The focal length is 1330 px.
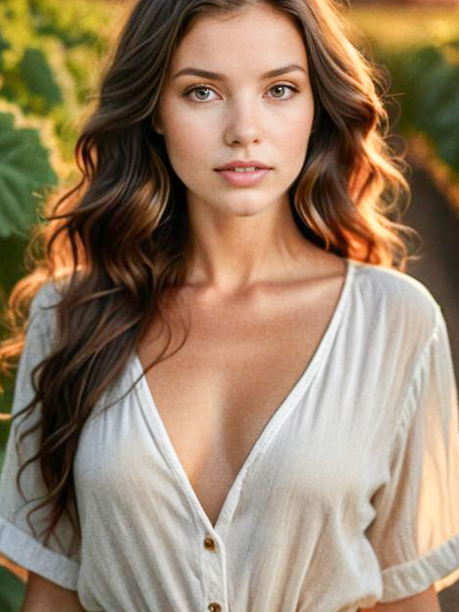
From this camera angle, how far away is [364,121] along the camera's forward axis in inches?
82.2

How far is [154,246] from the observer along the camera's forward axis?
2113 millimetres

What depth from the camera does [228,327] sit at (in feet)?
6.57

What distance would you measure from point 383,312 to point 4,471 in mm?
629

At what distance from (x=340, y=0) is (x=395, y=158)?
28 cm

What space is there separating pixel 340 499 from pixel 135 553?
298mm

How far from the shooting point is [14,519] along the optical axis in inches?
80.1

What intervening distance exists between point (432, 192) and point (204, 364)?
16.9 meters

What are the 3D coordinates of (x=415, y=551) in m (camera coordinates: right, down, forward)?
(0.27, 0.36, 1.95)

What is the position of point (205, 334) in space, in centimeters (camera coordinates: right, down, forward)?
(-4, 4, 200)

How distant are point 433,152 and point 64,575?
591 inches

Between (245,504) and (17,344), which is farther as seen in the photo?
(17,344)

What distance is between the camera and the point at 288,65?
190cm

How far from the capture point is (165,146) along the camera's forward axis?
2107mm

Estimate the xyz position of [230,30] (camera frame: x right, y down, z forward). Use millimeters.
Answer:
(1, -386, 1885)

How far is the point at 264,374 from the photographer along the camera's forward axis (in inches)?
75.9

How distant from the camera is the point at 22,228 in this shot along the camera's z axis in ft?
9.14

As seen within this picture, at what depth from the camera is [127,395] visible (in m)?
1.94

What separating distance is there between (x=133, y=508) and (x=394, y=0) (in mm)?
80818
